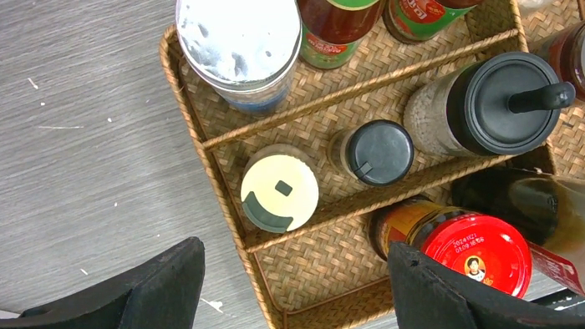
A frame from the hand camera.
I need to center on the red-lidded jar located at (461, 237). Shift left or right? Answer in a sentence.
For the red-lidded jar located at (461, 237), it's right.
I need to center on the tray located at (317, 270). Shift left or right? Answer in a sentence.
For the tray located at (317, 270), it's right.
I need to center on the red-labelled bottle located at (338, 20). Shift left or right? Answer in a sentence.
For the red-labelled bottle located at (338, 20), it's right.
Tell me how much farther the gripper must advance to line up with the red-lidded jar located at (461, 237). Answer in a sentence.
It's 1.2 inches.
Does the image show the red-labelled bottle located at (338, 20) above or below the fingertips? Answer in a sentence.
In the image, the red-labelled bottle located at (338, 20) is above the fingertips.
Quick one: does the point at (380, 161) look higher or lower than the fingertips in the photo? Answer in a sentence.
In the photo, the point at (380, 161) appears higher than the fingertips.
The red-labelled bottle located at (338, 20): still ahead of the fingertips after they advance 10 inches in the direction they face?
no
